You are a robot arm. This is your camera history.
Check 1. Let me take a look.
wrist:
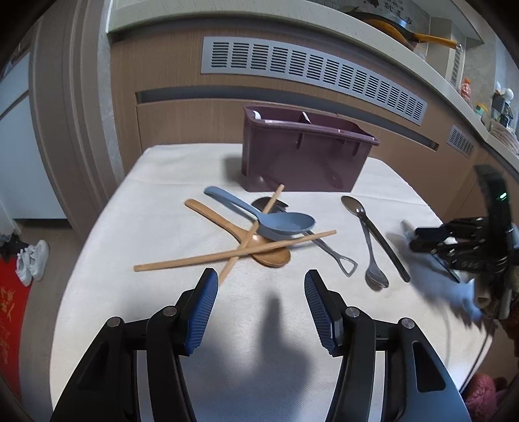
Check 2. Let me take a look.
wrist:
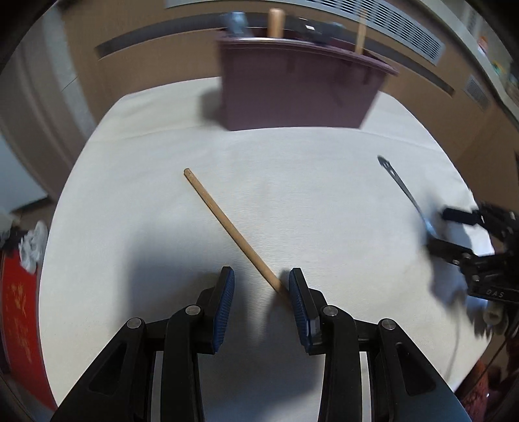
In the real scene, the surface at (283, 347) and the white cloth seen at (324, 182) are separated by 13.6 centimetres, point to point.
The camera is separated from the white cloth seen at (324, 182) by 16.9 centimetres.
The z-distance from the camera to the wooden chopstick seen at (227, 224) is 14.1 centimetres.
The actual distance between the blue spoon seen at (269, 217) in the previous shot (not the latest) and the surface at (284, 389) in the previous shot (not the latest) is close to 16.4 centimetres.
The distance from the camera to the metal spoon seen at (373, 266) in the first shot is 20.1 centimetres.
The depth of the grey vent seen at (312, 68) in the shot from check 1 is 30.6 centimetres.
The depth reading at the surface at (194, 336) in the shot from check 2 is 6.7 centimetres.
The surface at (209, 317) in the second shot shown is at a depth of 7.4 centimetres.
